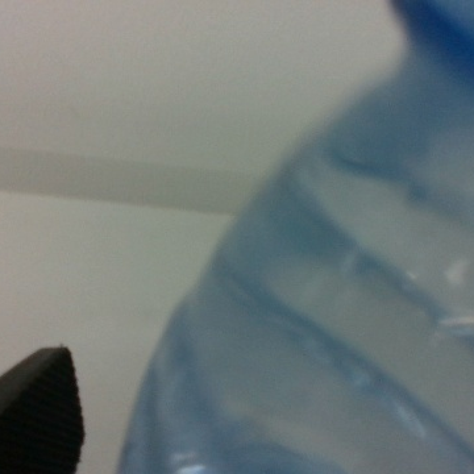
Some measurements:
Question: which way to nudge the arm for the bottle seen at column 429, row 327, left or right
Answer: Aligning the TCP with the bottle seen at column 429, row 327 requires a shift to the right.

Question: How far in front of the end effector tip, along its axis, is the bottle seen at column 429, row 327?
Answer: Along where the gripper points, the separation between its tips and the bottle seen at column 429, row 327 is 117 millimeters.

